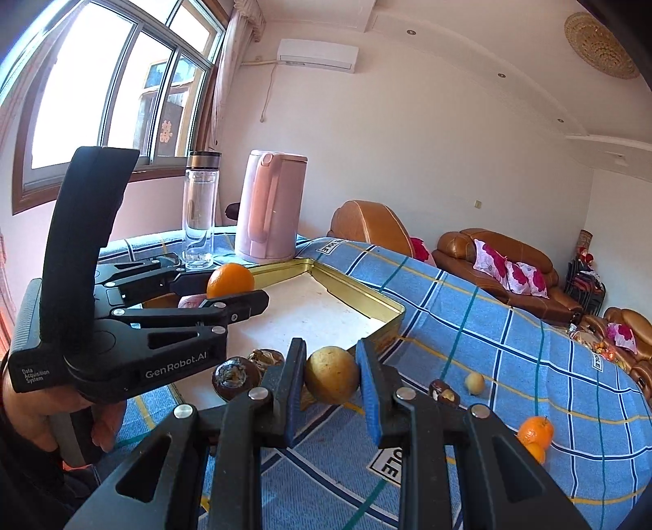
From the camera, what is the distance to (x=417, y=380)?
266 mm

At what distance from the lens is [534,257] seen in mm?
2399

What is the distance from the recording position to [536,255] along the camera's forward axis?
2.414m

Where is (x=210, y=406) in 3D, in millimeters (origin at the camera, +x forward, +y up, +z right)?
(179, -108, -102)

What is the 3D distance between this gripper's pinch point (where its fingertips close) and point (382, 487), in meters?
0.130

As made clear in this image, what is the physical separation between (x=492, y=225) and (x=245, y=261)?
3.052 meters

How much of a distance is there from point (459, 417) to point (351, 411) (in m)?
0.169

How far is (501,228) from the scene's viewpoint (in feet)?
8.381

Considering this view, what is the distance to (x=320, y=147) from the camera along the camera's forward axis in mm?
2272

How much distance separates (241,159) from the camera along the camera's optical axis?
229.2 centimetres

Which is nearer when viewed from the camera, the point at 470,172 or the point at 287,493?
the point at 287,493

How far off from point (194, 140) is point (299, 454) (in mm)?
2410

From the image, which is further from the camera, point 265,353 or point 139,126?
point 139,126

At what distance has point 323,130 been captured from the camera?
219.6 cm

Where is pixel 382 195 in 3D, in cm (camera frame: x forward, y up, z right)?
(247.0, 89.1, 55.3)

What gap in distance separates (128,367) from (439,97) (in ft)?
10.131

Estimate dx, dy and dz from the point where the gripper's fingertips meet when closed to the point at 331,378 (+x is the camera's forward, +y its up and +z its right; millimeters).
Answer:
(-30, -4, 0)

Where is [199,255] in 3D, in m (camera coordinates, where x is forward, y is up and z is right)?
(0.424, 0.047, -0.244)

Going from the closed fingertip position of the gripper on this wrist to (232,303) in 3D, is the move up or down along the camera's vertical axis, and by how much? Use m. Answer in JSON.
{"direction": "up", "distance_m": 0.022}

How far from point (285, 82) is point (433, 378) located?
279.4 centimetres

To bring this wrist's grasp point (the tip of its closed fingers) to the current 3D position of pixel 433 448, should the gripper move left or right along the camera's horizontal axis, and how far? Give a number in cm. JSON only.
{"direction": "right", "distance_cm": 2.6}

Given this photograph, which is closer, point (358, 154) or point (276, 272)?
point (276, 272)

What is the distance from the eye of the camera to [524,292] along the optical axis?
1996 mm

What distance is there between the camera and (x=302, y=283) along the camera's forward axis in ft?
1.371

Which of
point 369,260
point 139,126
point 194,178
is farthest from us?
point 139,126

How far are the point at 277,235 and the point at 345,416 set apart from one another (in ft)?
1.239

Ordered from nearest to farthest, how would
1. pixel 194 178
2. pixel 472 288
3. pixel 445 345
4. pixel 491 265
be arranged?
pixel 445 345
pixel 194 178
pixel 472 288
pixel 491 265
